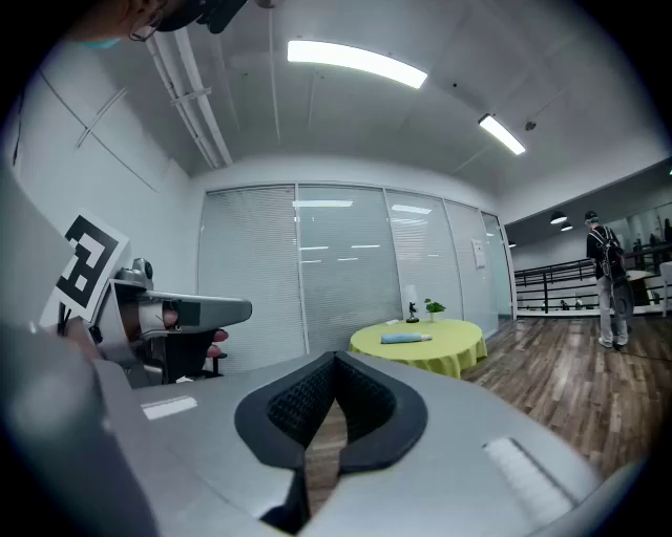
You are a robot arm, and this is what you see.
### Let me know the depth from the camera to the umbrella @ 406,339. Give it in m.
0.944 m

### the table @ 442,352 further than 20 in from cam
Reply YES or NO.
YES

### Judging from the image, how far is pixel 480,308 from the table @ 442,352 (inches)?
89.7 in

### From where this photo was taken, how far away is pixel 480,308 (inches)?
80.6 in

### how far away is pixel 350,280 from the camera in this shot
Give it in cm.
165.0 cm

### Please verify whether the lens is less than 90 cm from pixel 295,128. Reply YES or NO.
NO

